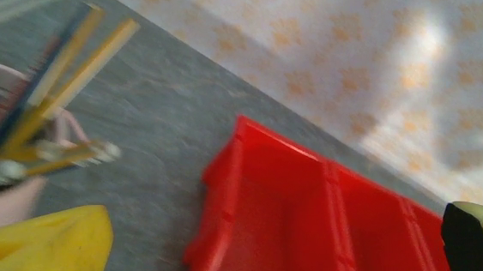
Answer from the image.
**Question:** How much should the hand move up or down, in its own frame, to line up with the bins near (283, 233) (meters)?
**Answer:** 0.231 meters down

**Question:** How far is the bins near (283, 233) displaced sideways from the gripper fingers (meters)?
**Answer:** 0.011 meters to the right

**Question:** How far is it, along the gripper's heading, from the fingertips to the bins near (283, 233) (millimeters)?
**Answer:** around 203 millimeters

